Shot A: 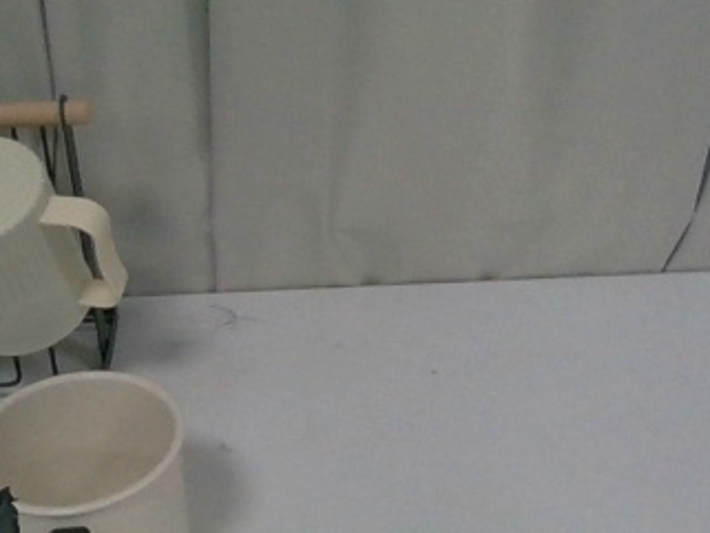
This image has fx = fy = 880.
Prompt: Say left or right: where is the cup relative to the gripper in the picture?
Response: left

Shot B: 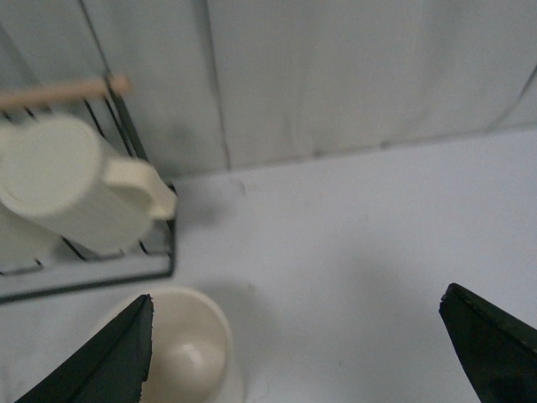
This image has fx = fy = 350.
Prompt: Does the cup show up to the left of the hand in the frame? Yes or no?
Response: yes

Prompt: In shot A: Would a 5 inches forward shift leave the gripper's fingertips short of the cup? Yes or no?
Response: yes

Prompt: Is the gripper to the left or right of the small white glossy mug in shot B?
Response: right

